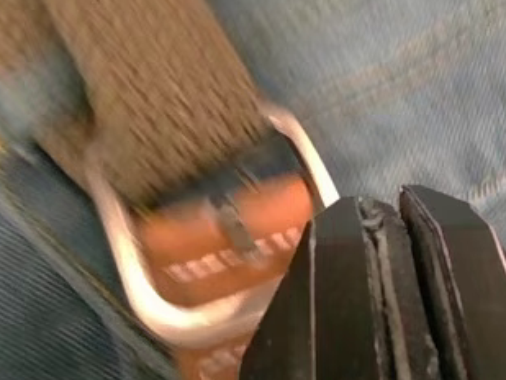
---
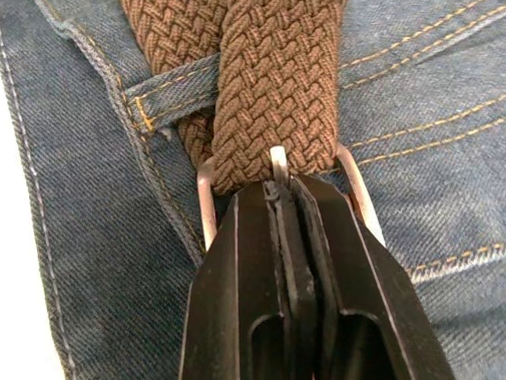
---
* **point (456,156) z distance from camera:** 0.11m
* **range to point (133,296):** 0.10m
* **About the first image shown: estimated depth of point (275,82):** 0.15m
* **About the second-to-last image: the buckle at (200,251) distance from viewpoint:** 0.11m
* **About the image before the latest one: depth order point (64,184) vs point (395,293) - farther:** point (64,184)
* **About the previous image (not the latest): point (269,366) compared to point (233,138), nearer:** point (269,366)
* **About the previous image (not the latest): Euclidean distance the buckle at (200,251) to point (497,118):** 0.08m
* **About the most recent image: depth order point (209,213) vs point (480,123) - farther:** point (480,123)
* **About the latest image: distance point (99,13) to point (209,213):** 0.07m
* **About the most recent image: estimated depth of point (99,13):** 0.12m
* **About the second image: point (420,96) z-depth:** 0.12m
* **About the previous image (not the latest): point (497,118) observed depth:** 0.15m
